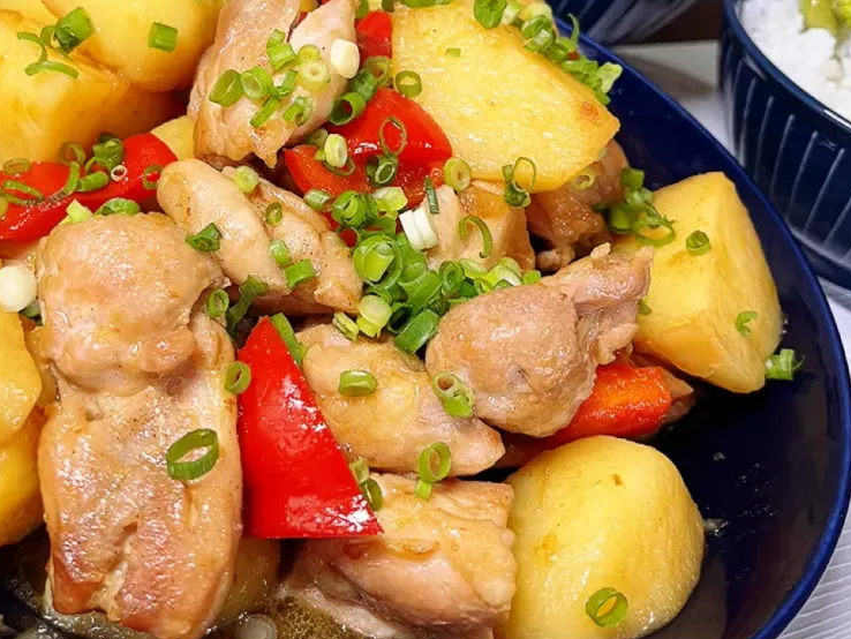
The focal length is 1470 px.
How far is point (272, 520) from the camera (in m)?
0.287
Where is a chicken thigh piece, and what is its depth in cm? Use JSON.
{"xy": [133, 427], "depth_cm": 28.3}
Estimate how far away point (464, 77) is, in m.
0.341
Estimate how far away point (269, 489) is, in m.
0.287
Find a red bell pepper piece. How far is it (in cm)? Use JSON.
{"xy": [291, 452], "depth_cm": 28.8}
